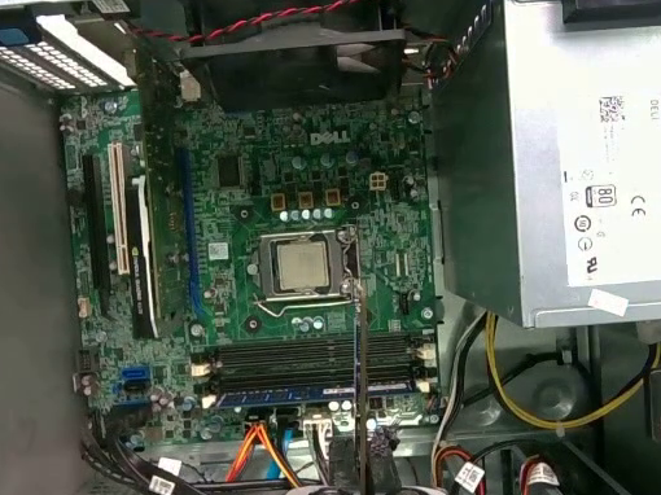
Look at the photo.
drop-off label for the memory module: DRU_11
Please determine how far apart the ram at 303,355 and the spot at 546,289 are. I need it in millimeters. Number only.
182
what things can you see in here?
there's a green motherboard with a processor, memory slots, an expansion card, a black fan, a metal power supply and a bunch of cables.
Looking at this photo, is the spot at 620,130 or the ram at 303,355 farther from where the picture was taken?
ram at 303,355
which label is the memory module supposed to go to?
DRU_11
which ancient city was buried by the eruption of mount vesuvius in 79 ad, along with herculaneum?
that was pompeii, a roman city near modern naples.
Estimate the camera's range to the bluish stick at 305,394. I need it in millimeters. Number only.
333
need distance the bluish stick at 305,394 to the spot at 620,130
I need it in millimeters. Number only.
233
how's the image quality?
it's lit well enough to make out the parts, but it's a bit soft and the fine print is hard to read.
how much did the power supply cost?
can't tell that from a photo.
